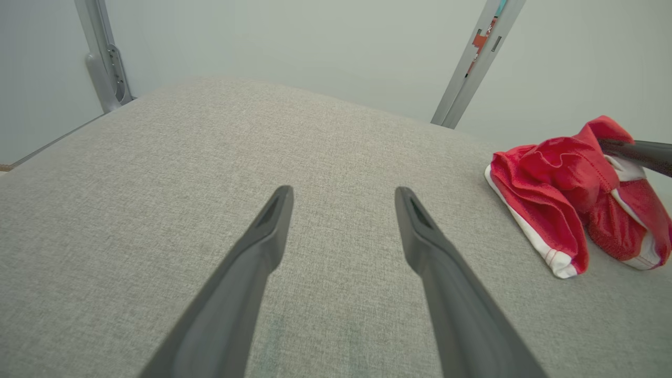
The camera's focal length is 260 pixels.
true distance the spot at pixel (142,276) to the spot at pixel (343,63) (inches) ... 25.8
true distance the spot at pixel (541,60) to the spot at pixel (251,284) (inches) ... 31.8
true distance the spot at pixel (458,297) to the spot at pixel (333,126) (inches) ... 11.5
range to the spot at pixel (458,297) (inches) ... 2.4
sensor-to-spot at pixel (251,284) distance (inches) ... 2.8
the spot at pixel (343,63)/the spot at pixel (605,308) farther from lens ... spot at pixel (343,63)
